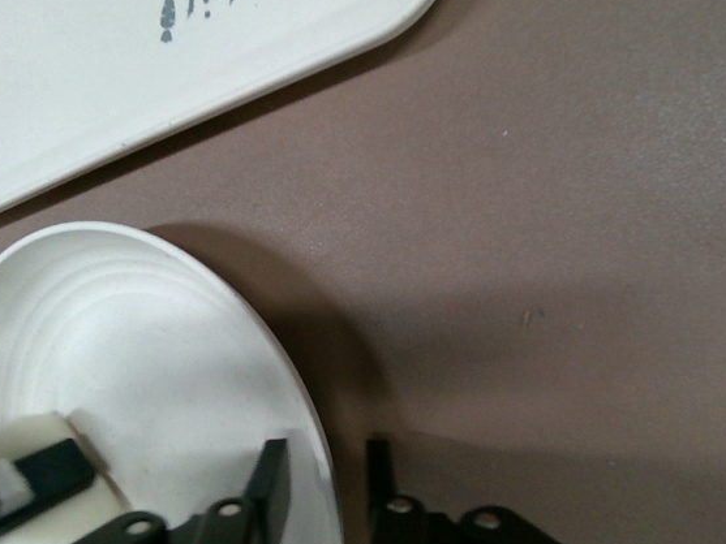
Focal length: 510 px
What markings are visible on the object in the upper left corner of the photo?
Dark grey streaks and dots

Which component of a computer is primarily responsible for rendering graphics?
The graphics processing unit (GPU)

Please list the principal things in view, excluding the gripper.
White round plate, white tray, cream-and-black object, brown surface

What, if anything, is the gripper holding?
The gripper's jaws are open on either side of the plate's rim and do not appear to be holding anything.

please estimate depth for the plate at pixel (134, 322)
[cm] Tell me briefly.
Approximately 18.5 cm.

